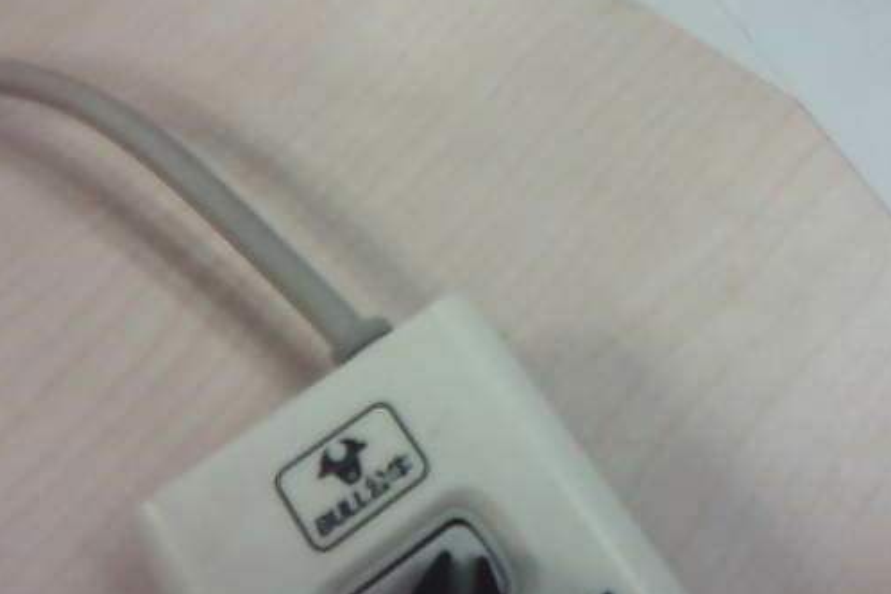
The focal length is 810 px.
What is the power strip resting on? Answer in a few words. A pale wood-grain surface.
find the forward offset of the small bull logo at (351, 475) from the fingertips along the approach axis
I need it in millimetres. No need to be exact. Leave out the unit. 17
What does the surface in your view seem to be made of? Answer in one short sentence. It seems to be made of light wood or a wood-look laminate.
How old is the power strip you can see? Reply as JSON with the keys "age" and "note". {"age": null, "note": "The photo can't show how old the power strip is."}
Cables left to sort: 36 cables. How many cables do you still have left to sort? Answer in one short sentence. I have 36 cables left to sort.
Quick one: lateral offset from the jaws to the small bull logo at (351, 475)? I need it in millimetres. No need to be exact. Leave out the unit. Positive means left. 17
